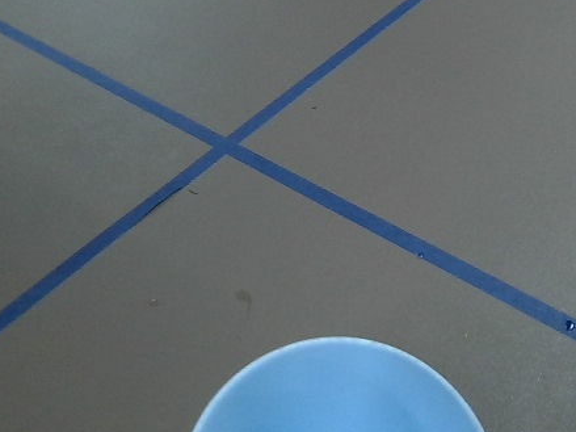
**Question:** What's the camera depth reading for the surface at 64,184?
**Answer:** around 349mm

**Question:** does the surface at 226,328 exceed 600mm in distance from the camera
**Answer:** no

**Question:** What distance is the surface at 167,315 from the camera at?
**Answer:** around 281mm

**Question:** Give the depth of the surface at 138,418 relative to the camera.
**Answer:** around 248mm

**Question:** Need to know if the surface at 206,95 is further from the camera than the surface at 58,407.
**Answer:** yes

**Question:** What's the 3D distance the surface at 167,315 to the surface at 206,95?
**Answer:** around 166mm

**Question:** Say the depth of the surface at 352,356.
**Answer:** around 167mm

